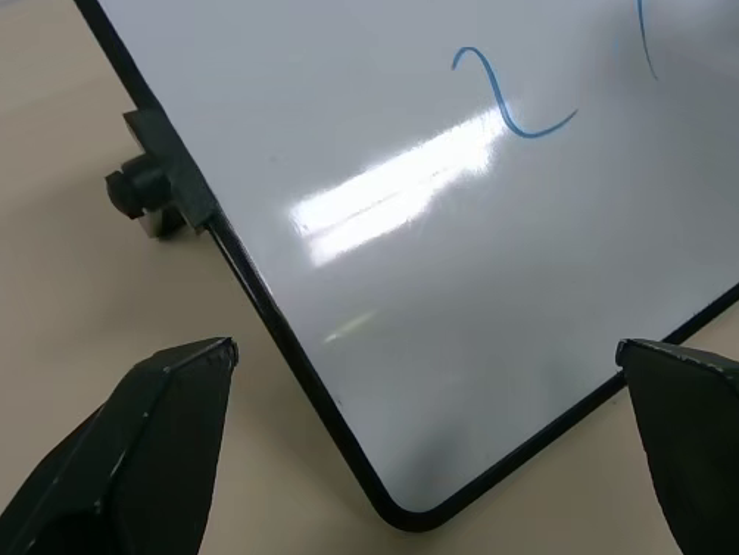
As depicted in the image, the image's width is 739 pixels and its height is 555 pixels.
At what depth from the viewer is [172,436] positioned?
7.3 cm

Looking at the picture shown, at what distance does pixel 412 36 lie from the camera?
166 millimetres

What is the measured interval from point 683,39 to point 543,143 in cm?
6.8

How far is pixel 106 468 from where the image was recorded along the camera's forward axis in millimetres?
61

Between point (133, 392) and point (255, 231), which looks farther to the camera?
point (255, 231)

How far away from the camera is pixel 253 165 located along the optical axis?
15.0cm

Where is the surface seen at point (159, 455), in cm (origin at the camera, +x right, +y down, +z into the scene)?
(-2.5, 2.1, 6.9)

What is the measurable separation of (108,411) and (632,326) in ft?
0.477

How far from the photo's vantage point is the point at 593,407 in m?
0.158

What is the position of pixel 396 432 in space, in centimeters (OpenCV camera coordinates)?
(0.7, 4.0, 14.7)

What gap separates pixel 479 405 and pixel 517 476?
2.8 centimetres

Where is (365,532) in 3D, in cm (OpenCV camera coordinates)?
(-0.1, 7.2, 16.0)

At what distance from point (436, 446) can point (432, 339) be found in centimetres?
2.8

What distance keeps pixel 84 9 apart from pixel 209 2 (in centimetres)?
3.0

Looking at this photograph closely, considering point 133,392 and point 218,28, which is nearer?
point 133,392

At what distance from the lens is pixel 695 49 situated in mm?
191

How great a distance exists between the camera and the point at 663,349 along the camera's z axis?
0.296 ft

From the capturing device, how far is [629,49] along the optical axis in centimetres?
18.5

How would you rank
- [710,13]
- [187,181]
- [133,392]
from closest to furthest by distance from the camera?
[133,392] < [187,181] < [710,13]

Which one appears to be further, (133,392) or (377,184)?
(377,184)

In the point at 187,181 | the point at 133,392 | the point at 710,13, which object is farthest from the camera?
the point at 710,13

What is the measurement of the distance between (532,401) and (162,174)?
111 millimetres

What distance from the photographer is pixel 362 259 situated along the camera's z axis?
153mm
